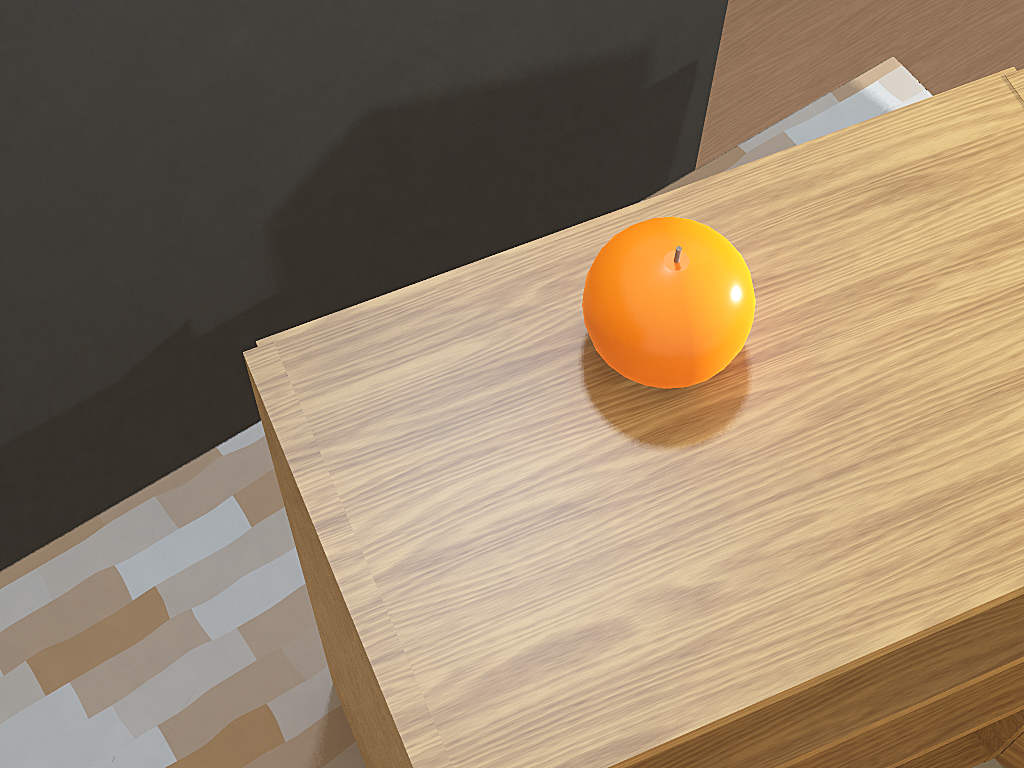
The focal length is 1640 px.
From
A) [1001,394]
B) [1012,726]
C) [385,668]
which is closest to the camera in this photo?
[385,668]

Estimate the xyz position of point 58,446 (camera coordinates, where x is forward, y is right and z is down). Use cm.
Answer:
(163.7, -45.4, 6.3)

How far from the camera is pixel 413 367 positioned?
771 mm

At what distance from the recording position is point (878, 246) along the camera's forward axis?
806mm

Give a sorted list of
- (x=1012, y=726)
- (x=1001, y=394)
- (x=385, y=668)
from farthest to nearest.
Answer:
(x=1012, y=726) → (x=1001, y=394) → (x=385, y=668)

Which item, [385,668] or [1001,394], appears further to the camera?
[1001,394]

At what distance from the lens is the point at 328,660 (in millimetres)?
1149

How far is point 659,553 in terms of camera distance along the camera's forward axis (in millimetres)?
729

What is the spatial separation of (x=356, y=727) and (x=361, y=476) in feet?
1.34

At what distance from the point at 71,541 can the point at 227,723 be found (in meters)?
0.20

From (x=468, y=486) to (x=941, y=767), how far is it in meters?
0.61

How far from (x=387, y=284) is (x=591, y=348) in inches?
40.27

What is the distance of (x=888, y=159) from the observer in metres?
0.83

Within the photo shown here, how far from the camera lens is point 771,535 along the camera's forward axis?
734 millimetres

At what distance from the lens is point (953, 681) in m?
0.88

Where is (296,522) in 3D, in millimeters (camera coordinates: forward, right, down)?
(872, -115, 74)

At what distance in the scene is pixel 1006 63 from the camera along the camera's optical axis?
8.081 ft

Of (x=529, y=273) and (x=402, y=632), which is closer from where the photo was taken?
(x=402, y=632)

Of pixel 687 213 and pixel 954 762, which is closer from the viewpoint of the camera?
pixel 687 213

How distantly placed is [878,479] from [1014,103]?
0.23 metres

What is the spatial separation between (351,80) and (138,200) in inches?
8.51

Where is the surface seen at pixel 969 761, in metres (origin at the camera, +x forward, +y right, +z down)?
(1.197, 0.335, 0.276)

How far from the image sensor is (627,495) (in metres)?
0.74
